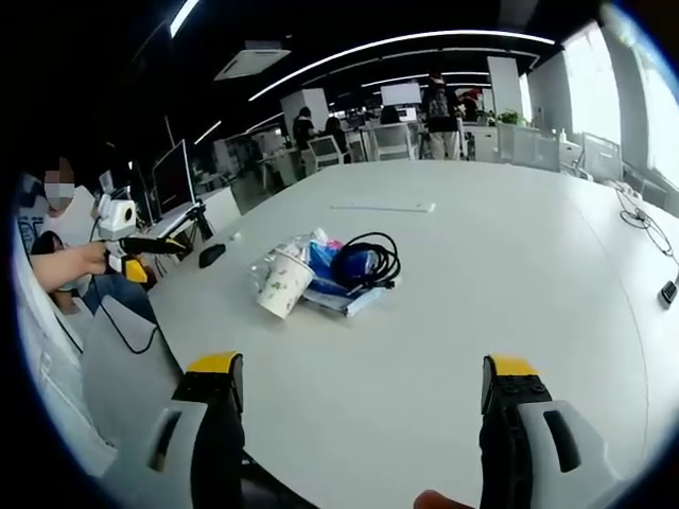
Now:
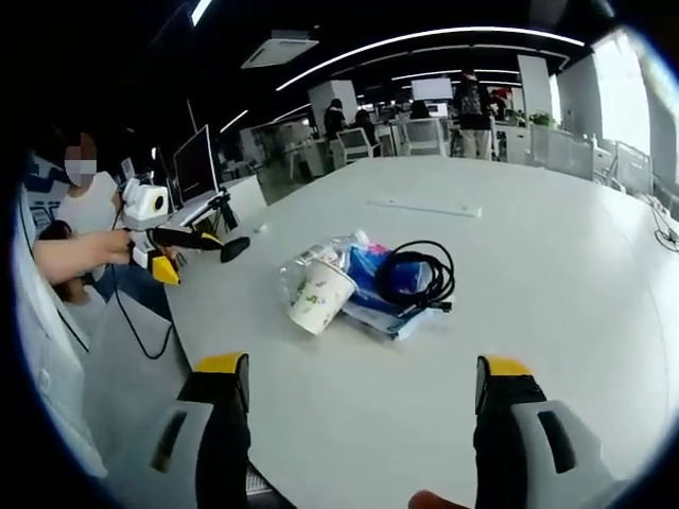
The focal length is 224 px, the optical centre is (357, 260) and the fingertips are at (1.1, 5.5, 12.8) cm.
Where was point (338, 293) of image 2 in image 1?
[298, 280]
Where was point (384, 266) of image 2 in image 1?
[338, 257]
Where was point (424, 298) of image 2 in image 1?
[370, 279]
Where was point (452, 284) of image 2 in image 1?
[397, 267]
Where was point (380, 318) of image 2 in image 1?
[335, 300]
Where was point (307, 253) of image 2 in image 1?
[273, 251]
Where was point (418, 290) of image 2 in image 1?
[365, 273]
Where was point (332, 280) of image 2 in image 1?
[292, 269]
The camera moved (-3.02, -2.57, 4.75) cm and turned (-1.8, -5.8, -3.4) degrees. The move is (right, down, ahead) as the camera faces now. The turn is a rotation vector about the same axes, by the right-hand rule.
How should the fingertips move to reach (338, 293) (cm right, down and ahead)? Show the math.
In image 1: (298, 280)
Lens distortion: small
Without the rotation = (298, 280) rotated by (1.8, 5.8, 3.4) degrees = (321, 270)
Shift in y = 270 − 293 = -23 px
Pixels from centre = 270 − 260 = 10 px
Depth = (focal length × move down − pixels from centre × move ahead) / shift = (224 × (-2.57) − 10 × 4.75) / (-23) = (-575.68 − 47.5) / (-23) = -623.18 / (-23) = 27.1 cm
Right of the camera = (x − centre x) × depth / focal length = (338 − 357) × 27.1 / 224 = -2.3 cm
Down from the camera = (y − centre y) × depth / focal length = (293 − 260) × 27.1 / 224 = 4.0 cm
Offset = (right, down, depth) − fingertips = (-2.3, 4.0, 27.1) − (1.1, 5.5, 12.8) = (-3.4, -1.5, 14.3) cm
Is that point where the fingertips would close? no
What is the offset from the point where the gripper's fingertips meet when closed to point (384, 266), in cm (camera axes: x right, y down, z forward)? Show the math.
In image 1: (338, 257)
Lens distortion: small
Without the rotation = (338, 257) rotated by (1.8, 5.8, 3.4) degrees = (361, 250)
Shift in x = 361 − 384 = -23 px
Pixels from centre = 361 − 357 = 4 px
Depth = (focal length × move right − pixels from centre × move ahead) / shift = (224 × (-3.02) − 4 × 4.75) / (-23) = (-676.48 − 19) / (-23) = -695.48 / (-23) = 30.2 cm
Right of the camera = (x − centre x) × depth / focal length = (384 − 357) × 30.2 / 224 = 3.6 cm
Down from the camera = (y − centre y) × depth / focal length = (266 − 260) × 30.2 / 224 = 0.8 cm
Offset = (right, down, depth) − fingertips = (3.6, 0.8, 30.2) − (1.1, 5.5, 12.8) = (2.5, -4.7, 17.4) cm
Is that point where the fingertips would close? no
